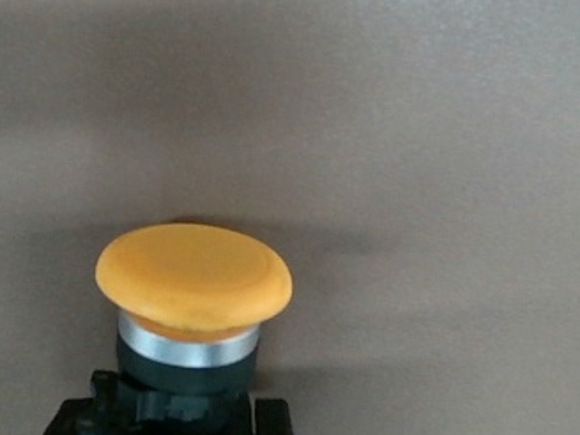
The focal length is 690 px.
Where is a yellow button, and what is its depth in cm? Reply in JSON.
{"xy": [188, 276], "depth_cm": 13.5}
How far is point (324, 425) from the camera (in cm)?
16.6
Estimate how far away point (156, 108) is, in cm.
14.8
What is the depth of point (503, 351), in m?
0.160
